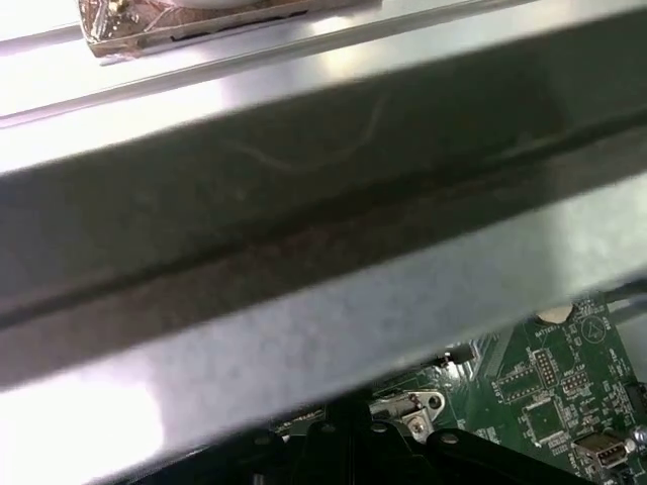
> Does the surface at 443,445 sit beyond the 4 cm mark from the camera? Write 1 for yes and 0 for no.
1
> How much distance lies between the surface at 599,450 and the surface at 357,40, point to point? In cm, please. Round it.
approx 23 cm
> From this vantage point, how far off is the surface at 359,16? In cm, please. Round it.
About 22 cm.
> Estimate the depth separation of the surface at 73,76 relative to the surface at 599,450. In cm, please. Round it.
Depth difference is 3 cm.
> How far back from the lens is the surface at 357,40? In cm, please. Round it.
Roughly 22 cm.
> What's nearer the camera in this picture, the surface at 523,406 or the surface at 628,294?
The surface at 523,406 is closer.
